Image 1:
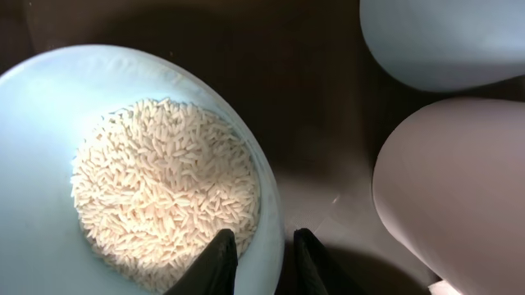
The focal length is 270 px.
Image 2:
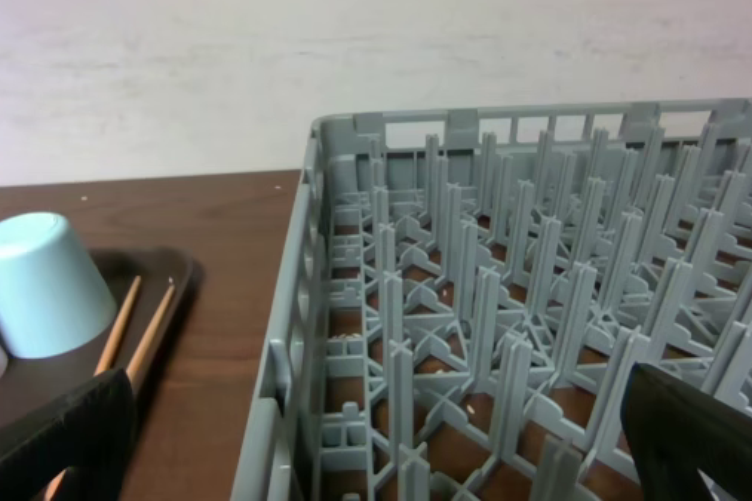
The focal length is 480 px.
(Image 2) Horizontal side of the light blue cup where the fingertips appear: right
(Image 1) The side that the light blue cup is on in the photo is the right.
